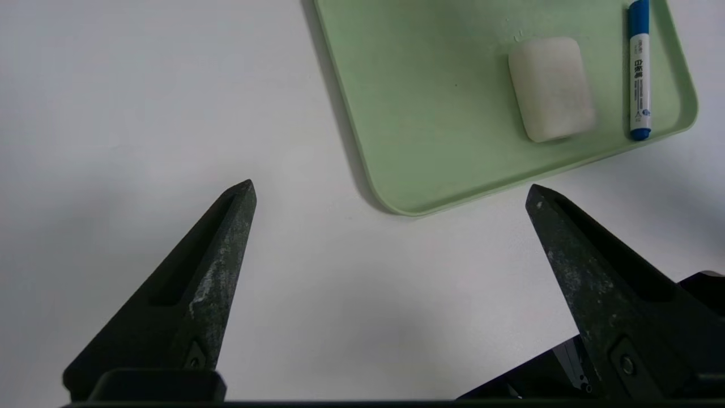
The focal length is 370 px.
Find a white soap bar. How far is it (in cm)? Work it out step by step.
Pixel: (552, 88)
Opposite edges: (540, 39), (564, 136)
Apparent size = √((564 − 540)² + (136 − 39)²) = 100 px
Physical size ≈ 8.4 cm
Distance from the camera = focal length × physical size / apparent size = 370 × 8.4 / 100 = 31.1 cm
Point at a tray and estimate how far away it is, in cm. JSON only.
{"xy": [419, 50], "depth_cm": 29.6}
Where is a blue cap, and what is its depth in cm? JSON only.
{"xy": [640, 134], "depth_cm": 34.6}
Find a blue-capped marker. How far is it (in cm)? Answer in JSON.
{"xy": [640, 94], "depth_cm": 35.1}
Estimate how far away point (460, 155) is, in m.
0.30
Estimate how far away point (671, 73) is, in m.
0.39
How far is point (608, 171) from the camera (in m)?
0.35
